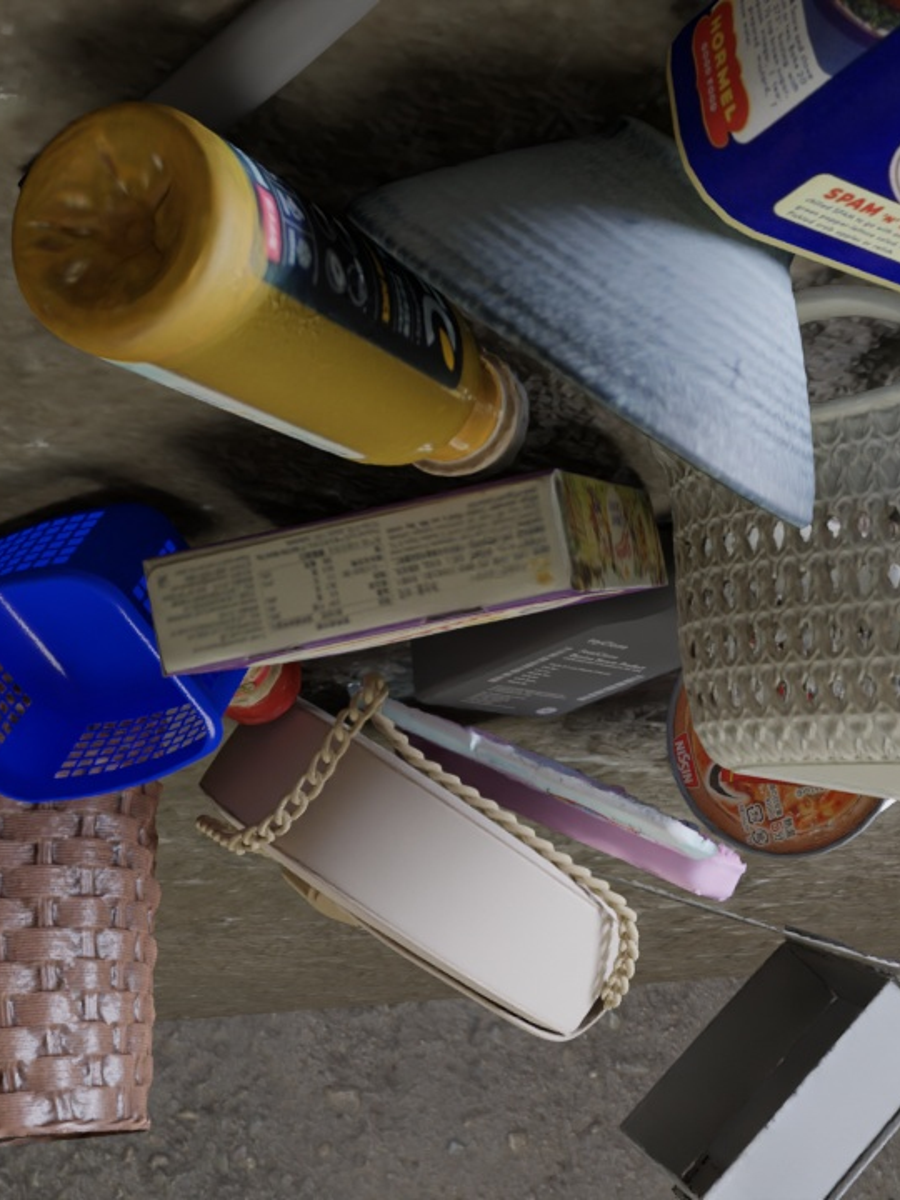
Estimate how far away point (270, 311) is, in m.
0.367
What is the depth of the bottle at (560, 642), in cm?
65.8
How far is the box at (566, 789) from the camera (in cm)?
80.5
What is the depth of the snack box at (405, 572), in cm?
54.3
